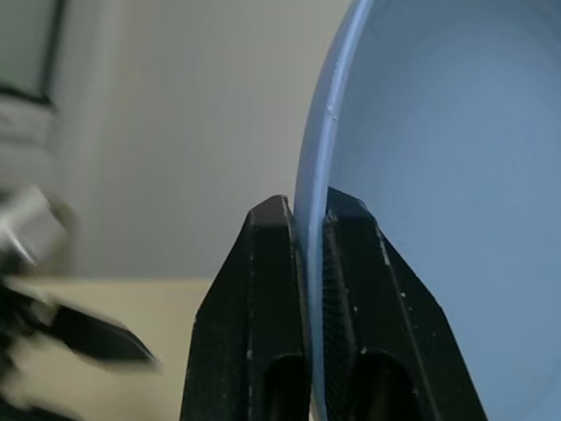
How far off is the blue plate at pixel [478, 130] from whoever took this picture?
Approximately 14.3 centimetres.

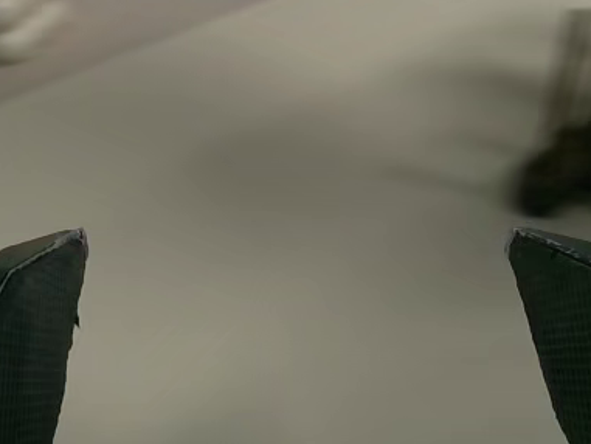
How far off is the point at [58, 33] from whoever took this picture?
Approximately 50.2 centimetres.

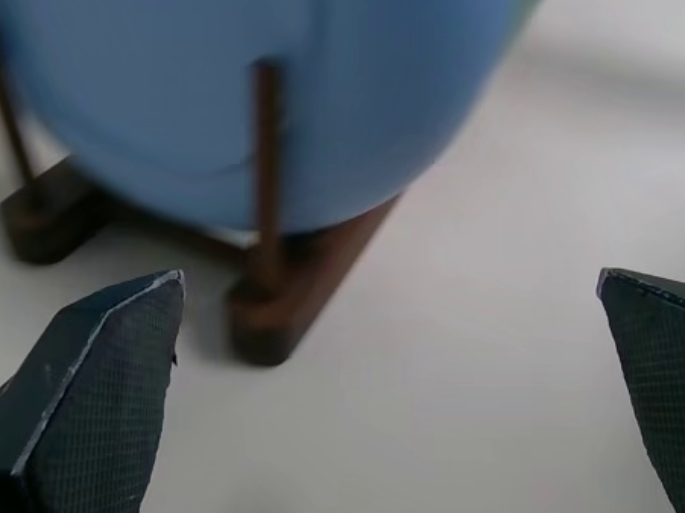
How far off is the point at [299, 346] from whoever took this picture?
Approximately 19.8 centimetres.

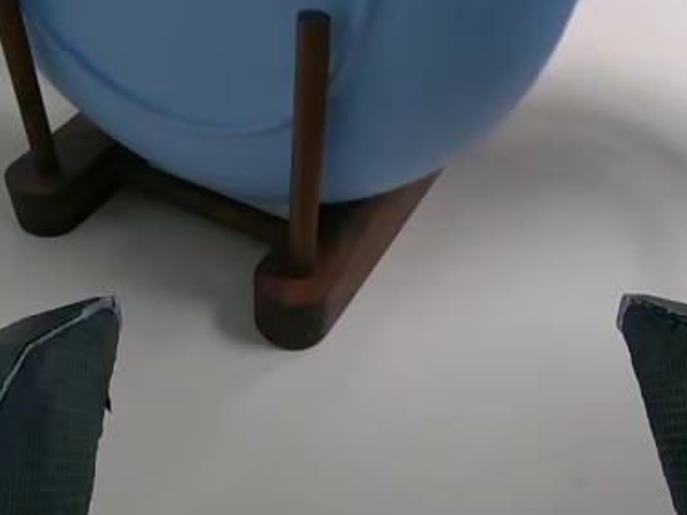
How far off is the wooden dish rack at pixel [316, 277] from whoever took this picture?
Approximately 20.5 centimetres.

